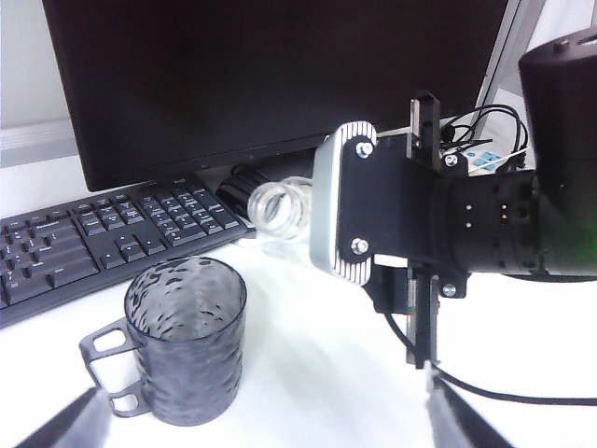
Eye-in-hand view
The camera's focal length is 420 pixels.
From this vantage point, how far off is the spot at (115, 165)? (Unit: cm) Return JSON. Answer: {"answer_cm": 38.7}
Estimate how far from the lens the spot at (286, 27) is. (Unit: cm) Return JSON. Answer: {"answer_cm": 39.5}
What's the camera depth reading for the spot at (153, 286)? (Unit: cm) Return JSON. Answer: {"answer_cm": 30.4}
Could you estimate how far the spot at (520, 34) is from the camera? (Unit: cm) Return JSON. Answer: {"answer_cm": 73.4}
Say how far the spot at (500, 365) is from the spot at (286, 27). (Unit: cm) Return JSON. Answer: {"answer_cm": 36.2}
